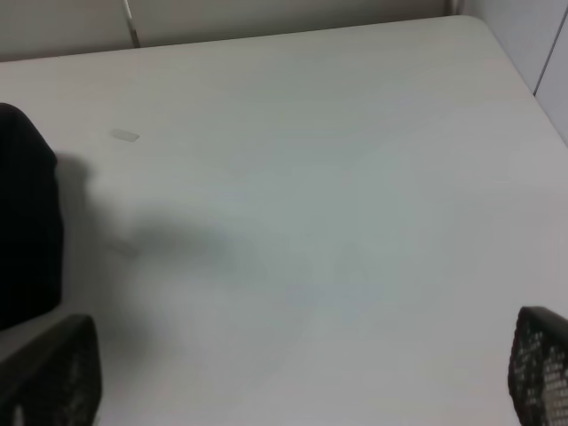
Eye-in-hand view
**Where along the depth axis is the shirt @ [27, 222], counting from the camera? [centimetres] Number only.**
45.1

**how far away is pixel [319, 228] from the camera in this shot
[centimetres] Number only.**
47.8

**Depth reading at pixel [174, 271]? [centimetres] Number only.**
45.2

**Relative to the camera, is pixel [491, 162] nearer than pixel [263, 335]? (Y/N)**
N

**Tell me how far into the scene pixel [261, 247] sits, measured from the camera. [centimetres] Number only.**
46.5

